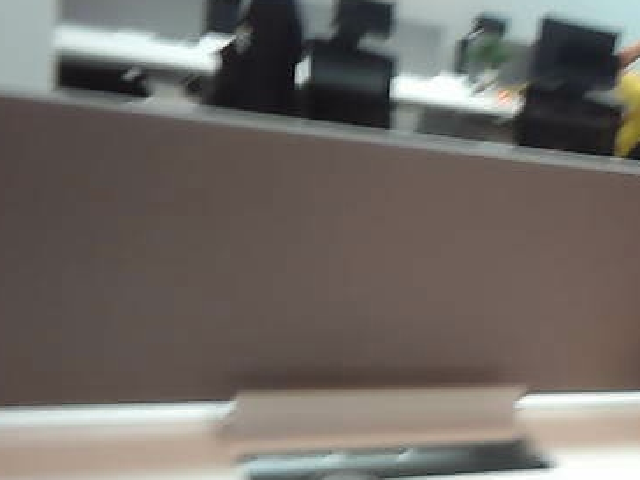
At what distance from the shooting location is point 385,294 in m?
0.89

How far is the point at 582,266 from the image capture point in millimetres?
952

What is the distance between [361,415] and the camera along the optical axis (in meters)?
0.92

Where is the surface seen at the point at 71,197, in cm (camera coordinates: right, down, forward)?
(-22.6, -3.8, 75.5)

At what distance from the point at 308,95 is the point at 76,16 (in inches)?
44.91

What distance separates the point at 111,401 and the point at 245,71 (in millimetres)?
1989

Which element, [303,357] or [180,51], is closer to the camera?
[303,357]

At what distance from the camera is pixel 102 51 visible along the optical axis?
308.7cm

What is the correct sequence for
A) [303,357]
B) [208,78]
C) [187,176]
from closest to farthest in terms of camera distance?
[187,176] → [303,357] → [208,78]

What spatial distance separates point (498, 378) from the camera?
0.99 metres

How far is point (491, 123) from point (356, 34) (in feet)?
2.73

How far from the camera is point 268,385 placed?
897mm

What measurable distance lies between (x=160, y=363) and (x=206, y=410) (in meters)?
0.12

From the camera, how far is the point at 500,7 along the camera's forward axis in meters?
4.19

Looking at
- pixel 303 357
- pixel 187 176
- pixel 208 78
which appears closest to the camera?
pixel 187 176

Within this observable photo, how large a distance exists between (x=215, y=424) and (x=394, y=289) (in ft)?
0.85

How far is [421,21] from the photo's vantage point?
13.237 ft

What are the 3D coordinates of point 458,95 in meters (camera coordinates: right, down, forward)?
(0.632, -0.659, 3.654)

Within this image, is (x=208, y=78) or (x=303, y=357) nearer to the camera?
(x=303, y=357)

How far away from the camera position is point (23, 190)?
74.3 centimetres

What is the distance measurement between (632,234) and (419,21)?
128.66 inches

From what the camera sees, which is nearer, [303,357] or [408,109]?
[303,357]

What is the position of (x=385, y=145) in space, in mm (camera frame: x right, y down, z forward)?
(67, -97, 816)
